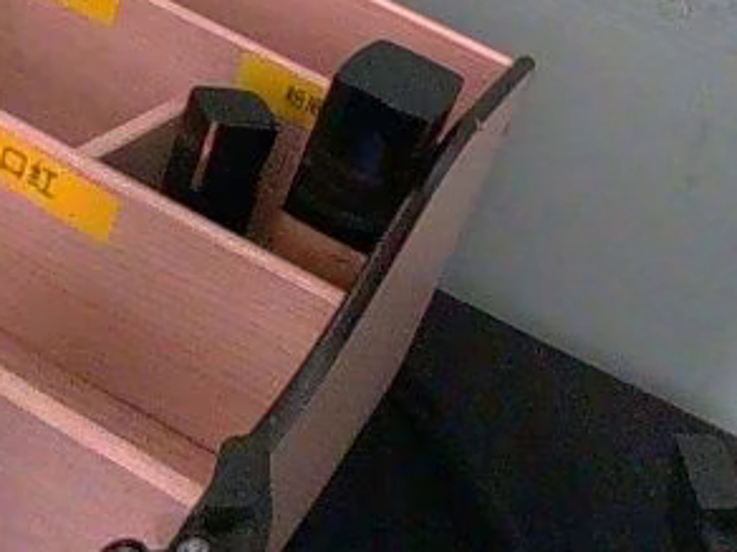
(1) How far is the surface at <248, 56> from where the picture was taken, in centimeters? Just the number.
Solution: 28.0
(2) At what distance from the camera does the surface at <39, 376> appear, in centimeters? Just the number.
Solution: 27.0
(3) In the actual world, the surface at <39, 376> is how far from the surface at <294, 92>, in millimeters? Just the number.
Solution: 102
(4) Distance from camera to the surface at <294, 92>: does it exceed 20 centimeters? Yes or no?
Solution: yes
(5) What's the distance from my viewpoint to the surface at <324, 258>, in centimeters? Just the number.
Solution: 25.2
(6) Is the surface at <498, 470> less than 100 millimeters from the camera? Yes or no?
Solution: no
